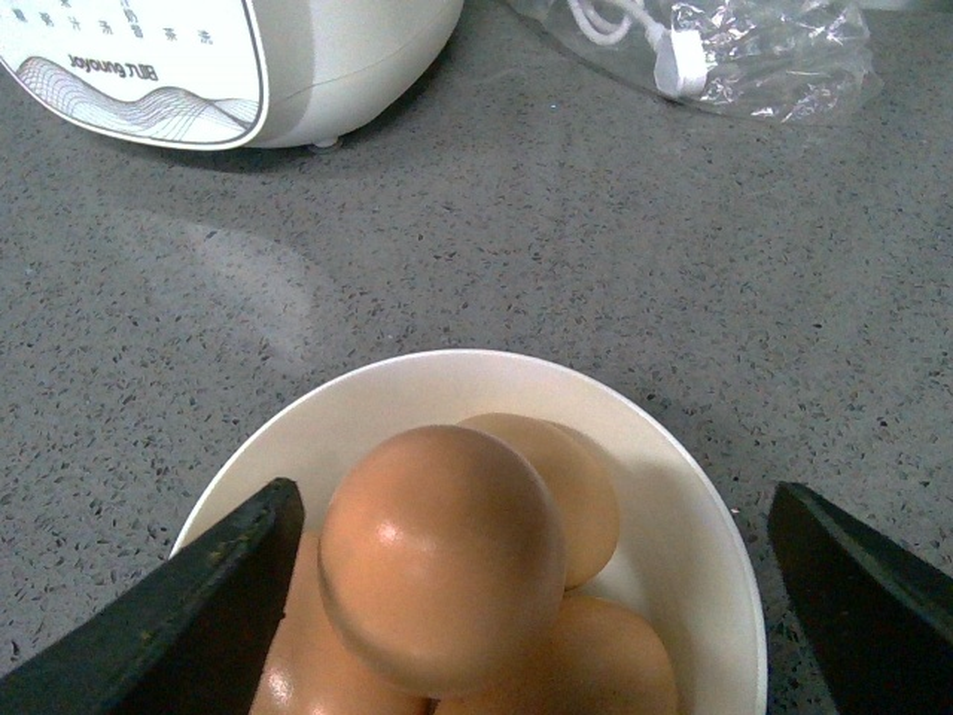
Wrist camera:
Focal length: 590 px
point-to-point distance the egg at x=444, y=547–the bowl at x=679, y=569 (cm) ... 6.9
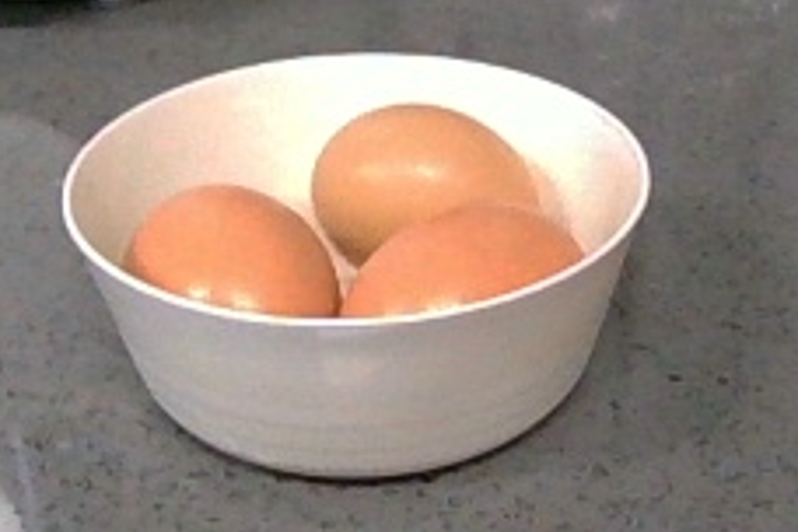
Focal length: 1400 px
point-to-point distance the bowl at x=397, y=393–the egg at x=218, y=243 (cm) ... 4.9
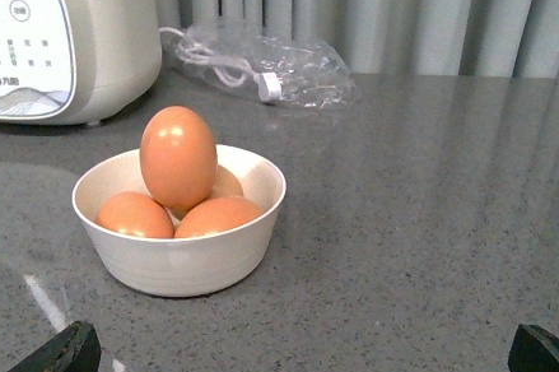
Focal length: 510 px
point-to-point distance the bowl at x=195, y=265–the egg at x=178, y=147 (cm) ... 6.2
